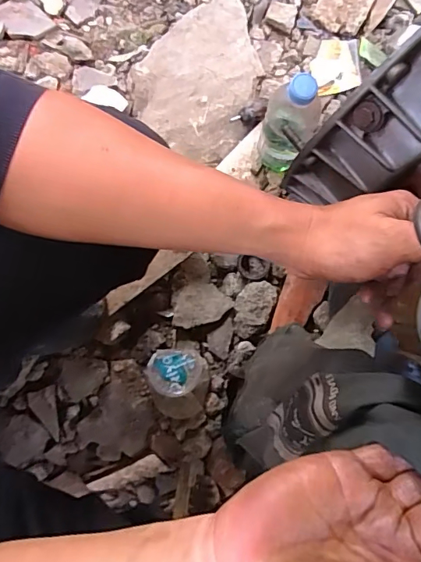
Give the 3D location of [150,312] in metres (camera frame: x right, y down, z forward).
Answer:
(-0.084, 0.041, 0.708)

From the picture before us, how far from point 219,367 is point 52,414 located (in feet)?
0.76

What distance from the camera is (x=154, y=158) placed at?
0.943ft

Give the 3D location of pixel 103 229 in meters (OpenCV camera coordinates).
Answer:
(-0.067, -0.035, 0.300)

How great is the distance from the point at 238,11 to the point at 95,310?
53.9 cm

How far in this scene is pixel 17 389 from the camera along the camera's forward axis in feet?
2.27

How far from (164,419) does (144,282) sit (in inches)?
7.45

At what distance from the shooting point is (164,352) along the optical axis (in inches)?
26.45

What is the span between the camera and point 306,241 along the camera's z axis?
0.937 feet

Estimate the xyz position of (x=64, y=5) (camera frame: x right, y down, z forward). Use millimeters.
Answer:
(-250, -475, 762)

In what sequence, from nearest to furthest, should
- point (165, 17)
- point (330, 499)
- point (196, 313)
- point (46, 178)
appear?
1. point (330, 499)
2. point (46, 178)
3. point (196, 313)
4. point (165, 17)

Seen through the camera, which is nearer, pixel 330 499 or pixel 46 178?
pixel 330 499

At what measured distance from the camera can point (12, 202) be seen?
286 millimetres

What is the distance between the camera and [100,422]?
26.45 inches

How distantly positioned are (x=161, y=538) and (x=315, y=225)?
185 millimetres

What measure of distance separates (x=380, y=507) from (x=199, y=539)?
89 millimetres

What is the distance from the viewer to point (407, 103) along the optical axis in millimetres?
317

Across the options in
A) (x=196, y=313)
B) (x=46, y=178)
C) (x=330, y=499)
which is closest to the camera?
(x=330, y=499)

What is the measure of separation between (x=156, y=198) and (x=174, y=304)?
0.39 m

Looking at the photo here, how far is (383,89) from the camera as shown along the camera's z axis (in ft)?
1.02

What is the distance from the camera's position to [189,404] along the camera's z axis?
26.00 inches

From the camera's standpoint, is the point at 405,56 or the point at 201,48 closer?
the point at 405,56

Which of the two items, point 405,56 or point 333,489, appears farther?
point 405,56
